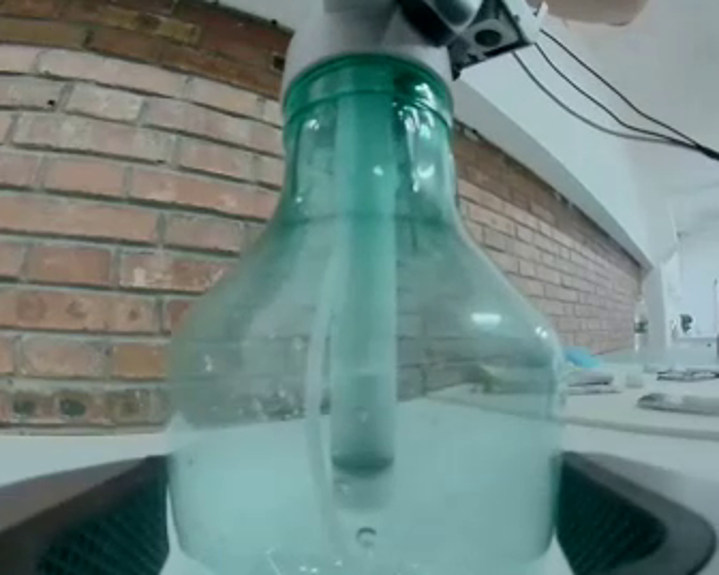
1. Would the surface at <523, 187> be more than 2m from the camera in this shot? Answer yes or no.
No.
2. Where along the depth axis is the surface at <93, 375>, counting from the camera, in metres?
0.329m.
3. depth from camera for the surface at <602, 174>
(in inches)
49.2in.
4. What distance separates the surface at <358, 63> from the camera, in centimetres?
8.7cm.
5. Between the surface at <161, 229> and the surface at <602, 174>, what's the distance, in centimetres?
169.6cm.
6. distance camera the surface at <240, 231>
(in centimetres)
46.6cm.
